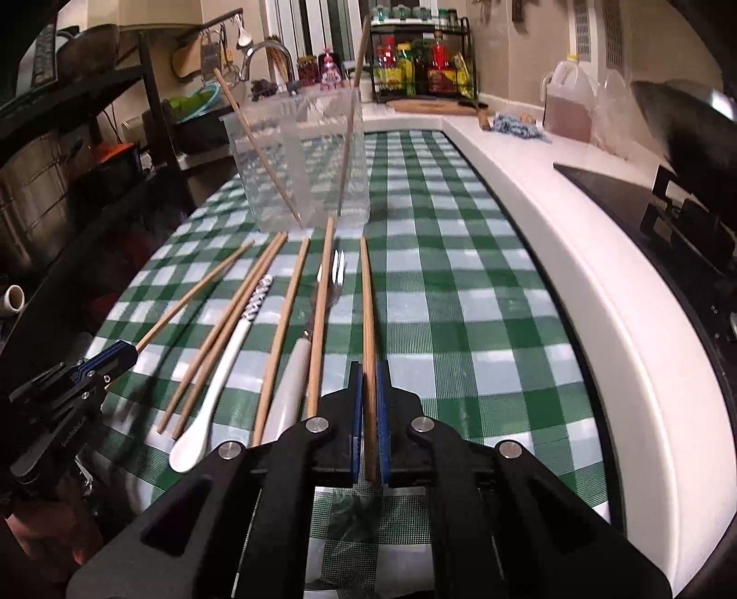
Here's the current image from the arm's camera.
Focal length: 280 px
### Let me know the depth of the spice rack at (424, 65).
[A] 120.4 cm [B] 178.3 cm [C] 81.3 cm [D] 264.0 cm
[C]

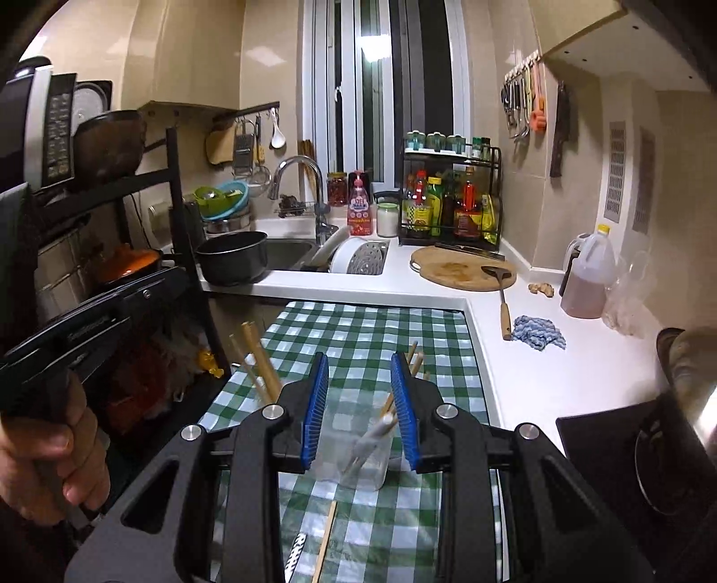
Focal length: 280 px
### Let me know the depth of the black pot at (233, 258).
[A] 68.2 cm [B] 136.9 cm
[A]

